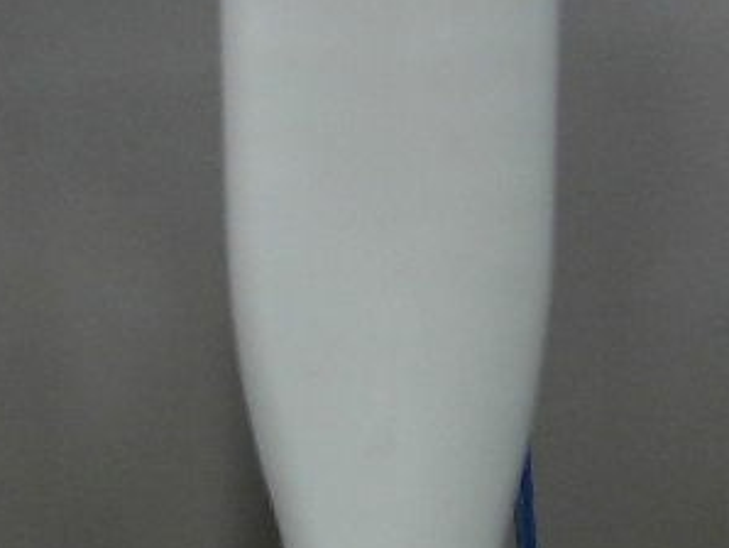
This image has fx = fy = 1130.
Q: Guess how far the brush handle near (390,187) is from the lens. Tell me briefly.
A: I'd say 124 mm.
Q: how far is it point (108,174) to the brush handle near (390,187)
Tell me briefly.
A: They're about 252 mm apart.
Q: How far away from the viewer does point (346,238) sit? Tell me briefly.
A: The camera is 125 mm from point (346,238).
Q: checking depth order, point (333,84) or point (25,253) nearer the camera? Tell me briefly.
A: Point (333,84) is nearer the lens.
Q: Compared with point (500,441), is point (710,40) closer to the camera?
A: No
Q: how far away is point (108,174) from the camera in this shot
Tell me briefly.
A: The depth is 360 mm.
